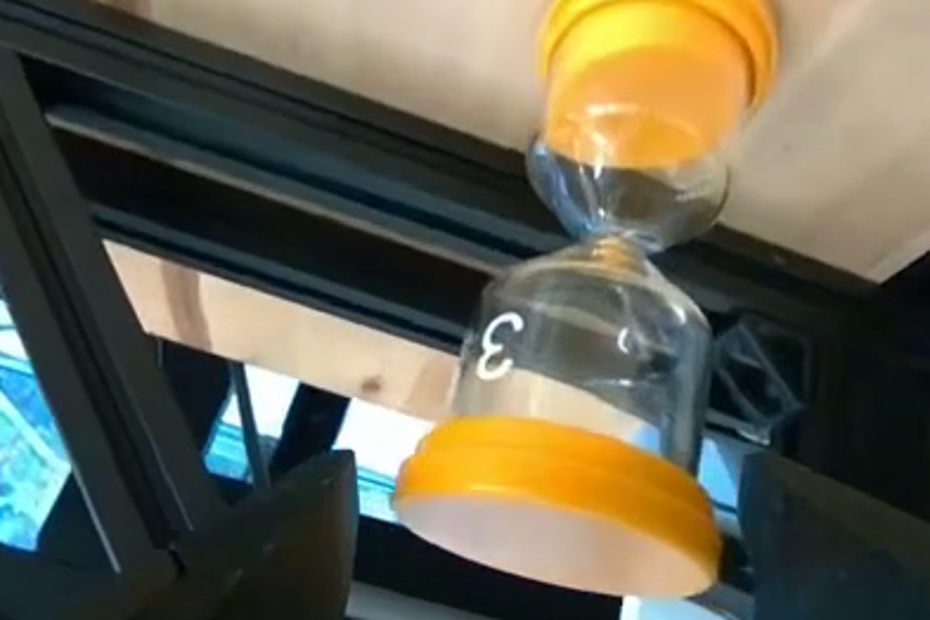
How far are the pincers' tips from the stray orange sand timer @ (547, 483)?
0.9 in

